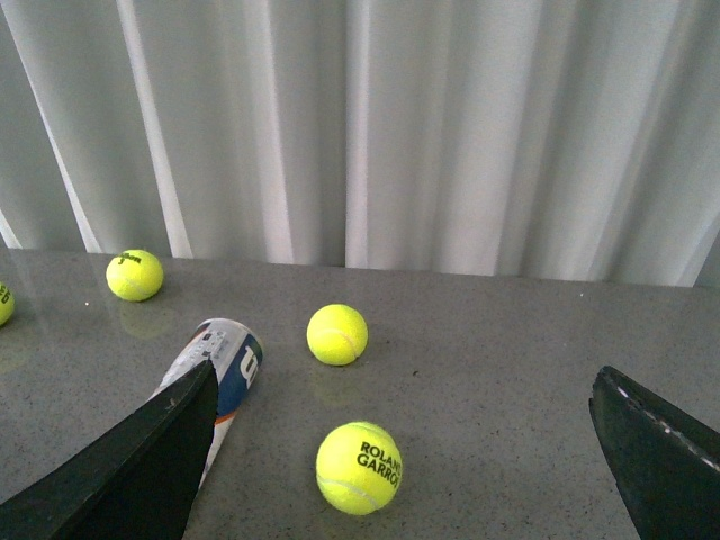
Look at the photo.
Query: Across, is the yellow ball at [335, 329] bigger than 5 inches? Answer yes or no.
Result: No.
